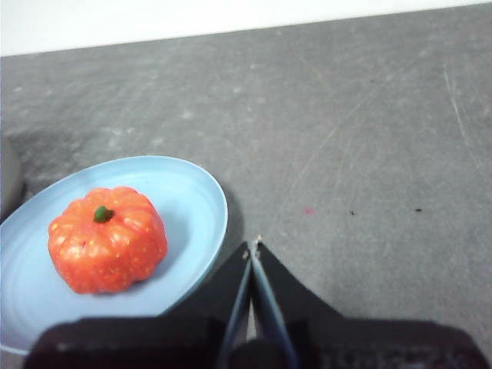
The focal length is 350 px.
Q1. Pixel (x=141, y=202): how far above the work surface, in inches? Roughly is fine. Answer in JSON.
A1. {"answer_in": 2}

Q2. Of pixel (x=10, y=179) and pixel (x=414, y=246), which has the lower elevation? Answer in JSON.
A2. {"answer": "pixel (x=414, y=246)"}

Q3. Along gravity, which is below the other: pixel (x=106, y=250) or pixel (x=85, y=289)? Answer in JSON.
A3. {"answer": "pixel (x=85, y=289)"}

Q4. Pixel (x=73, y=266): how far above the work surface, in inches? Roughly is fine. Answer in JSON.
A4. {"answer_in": 2}

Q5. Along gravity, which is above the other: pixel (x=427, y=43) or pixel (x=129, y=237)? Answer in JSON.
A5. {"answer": "pixel (x=129, y=237)"}

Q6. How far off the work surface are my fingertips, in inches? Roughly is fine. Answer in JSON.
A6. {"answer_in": 4}

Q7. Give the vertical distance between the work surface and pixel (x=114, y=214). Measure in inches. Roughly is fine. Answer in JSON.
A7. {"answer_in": 2}

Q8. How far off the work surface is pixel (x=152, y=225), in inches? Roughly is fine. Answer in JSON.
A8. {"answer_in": 2}

